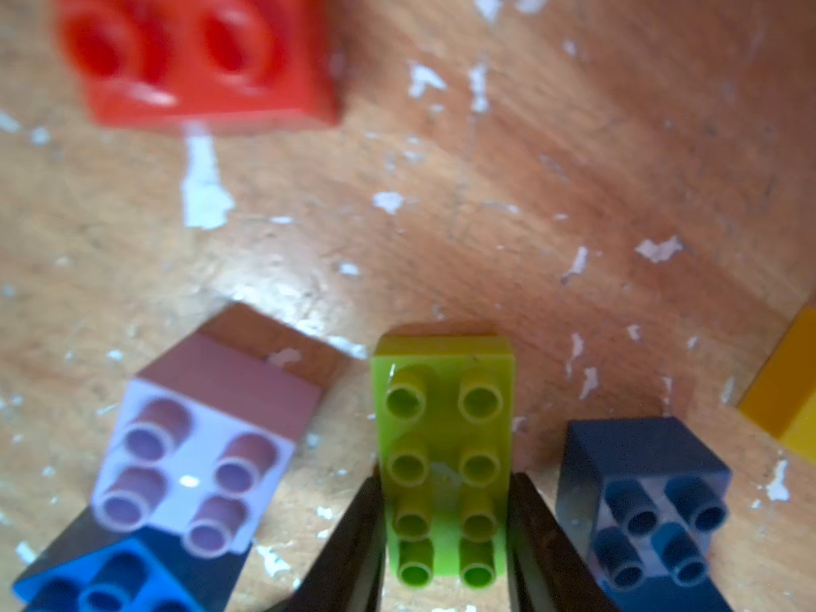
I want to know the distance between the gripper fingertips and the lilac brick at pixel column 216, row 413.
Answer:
About 61 mm.
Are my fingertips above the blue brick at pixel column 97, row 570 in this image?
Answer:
Yes.
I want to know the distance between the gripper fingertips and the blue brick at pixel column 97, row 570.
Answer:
About 79 mm.
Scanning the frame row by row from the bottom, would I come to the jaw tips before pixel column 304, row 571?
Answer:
No.
